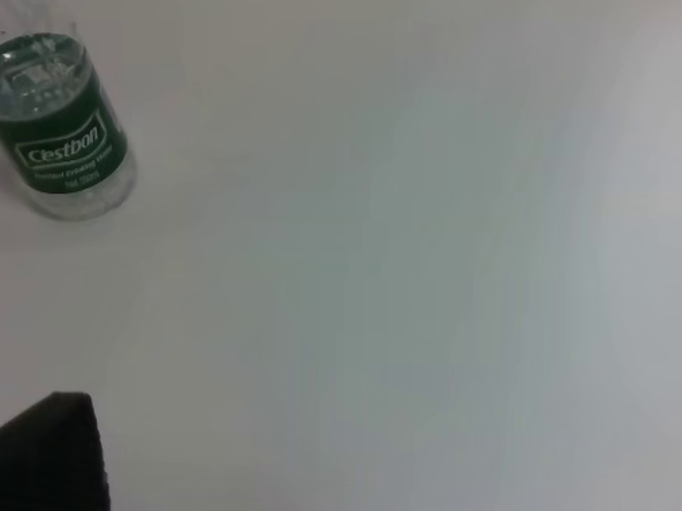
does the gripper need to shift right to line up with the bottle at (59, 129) no
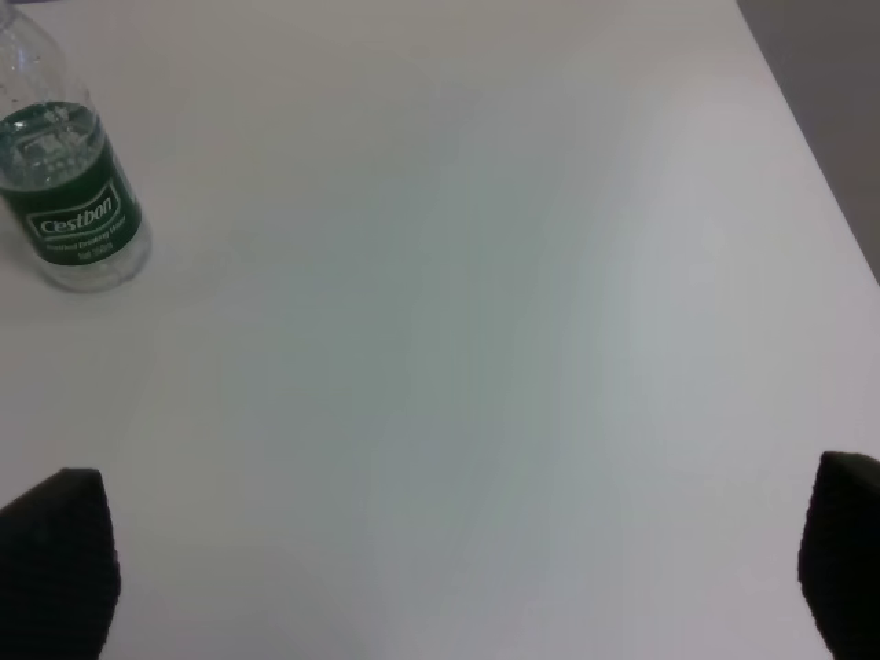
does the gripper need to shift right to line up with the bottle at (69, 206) no
